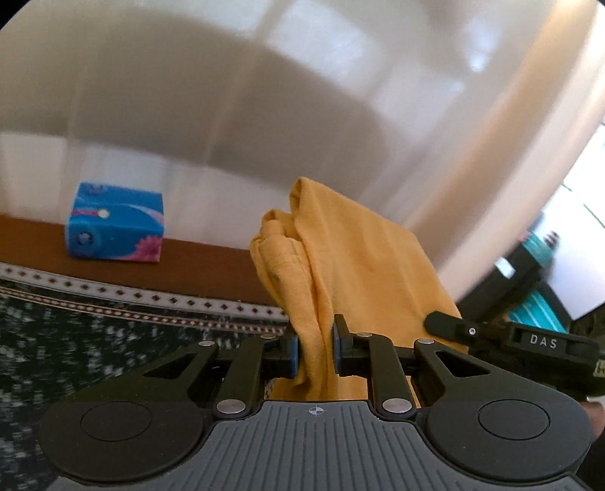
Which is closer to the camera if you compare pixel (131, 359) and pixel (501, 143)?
Pixel (131, 359) is closer.
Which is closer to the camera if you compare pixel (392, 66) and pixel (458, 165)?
Pixel (392, 66) is closer.
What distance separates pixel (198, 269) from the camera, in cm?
About 37.1 cm from the camera.
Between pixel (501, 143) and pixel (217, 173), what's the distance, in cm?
Around 49.1 cm, point to point.
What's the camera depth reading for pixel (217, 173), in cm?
Pixel (217, 173) sits about 35.0 cm away.
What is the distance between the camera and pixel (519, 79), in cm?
Maybe 35.4 cm.
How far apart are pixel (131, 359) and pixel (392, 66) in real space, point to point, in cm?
Looks like 46.9 cm.
